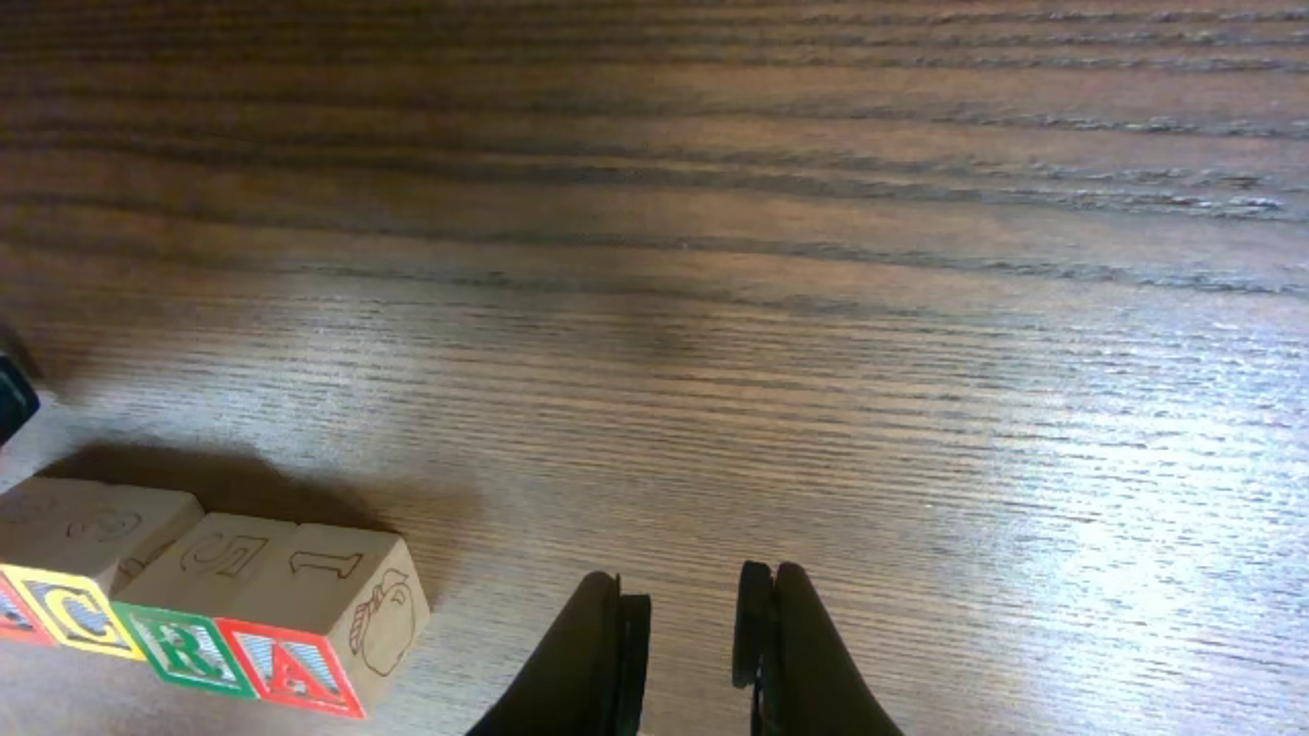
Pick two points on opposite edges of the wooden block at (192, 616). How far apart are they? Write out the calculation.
Physical size ≈ 4.1 cm
Opposite edges: (177, 683), (216, 514)
Apparent size = √((216 − 177)² + (683 − 514)²) = 173 px
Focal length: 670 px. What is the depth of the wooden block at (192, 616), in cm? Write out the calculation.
Depth = focal length × physical size / apparent size = 670 × 4.1 / 173 = 15.9 cm
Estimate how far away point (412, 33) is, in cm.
10.2
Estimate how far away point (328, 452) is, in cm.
15.4
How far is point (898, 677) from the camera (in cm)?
14.7
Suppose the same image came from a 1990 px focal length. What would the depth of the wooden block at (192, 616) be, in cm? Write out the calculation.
Depth = focal length × physical size / apparent size = 1990 × 4.1 / 173 = 47.2 cm
